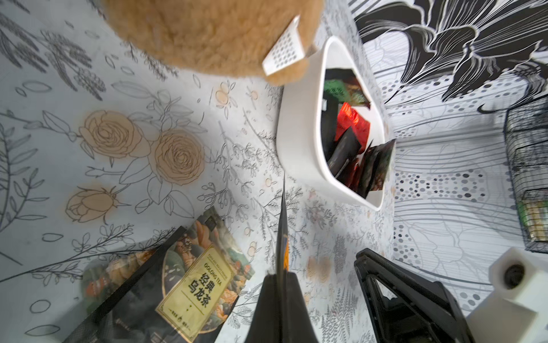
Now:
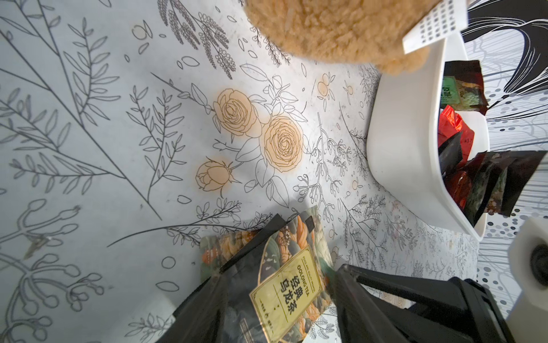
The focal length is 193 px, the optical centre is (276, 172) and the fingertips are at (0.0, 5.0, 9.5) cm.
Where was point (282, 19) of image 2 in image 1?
[150, 37]
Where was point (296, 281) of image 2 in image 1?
[205, 278]
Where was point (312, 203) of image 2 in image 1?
[222, 208]
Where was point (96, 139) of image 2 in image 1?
out of view
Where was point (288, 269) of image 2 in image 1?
[194, 271]
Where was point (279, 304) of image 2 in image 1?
[191, 304]
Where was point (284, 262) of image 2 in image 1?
[190, 267]
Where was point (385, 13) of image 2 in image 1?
[239, 41]
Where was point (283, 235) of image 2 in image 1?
[183, 243]
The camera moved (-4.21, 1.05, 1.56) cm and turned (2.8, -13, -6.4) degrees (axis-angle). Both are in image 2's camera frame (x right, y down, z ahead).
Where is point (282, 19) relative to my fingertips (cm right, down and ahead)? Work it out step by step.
In image 1: (150, 37)
Lens distortion: small
Without the rotation = (150, 37) rotated by (-2.8, 13, 6.4) degrees = (221, 54)
Parallax in x = 221 − 282 = -61 px
Pixels from centre = 221 − 276 = -55 px
Depth = (focal length × move right − pixels from centre × move ahead) ÷ parallax = (193 × (-4.21) − (-55) × 1.56) ÷ (-61) = (-812.53 − (-85.8)) ÷ (-61) = -726.73 ÷ (-61) = 11.9 cm
Right of the camera ≈ 0.4 cm
Down from the camera ≈ -8.9 cm
Offset = (right, down, depth) − fingertips = (0.4, -8.9, 11.9) − (0.0, 5.0, 9.5) = (0.4, -13.9, 2.4) cm
If I closed now, would that point be between the fingertips? no
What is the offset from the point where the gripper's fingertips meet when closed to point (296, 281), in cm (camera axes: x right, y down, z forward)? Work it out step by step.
In image 1: (205, 278)
Lens distortion: small
Without the rotation = (205, 278) rotated by (-2.8, 13, 6.4) degrees = (239, 278)
Parallax in x = 239 − 296 = -57 px
Pixels from centre = 239 − 276 = -37 px
Depth = (focal length × move right − pixels from centre × move ahead) ÷ parallax = (193 × (-4.21) − (-37) × 1.56) ÷ (-57) = (-812.53 − (-57.72)) ÷ (-57) = -754.81 ÷ (-57) = 13.2 cm
Right of the camera ≈ 1.4 cm
Down from the camera ≈ 7.0 cm
Offset = (right, down, depth) − fingertips = (1.4, 7.0, 13.2) − (0.0, 5.0, 9.5) = (1.4, 2.0, 3.7) cm
If I closed now, would that point be between the fingertips? no
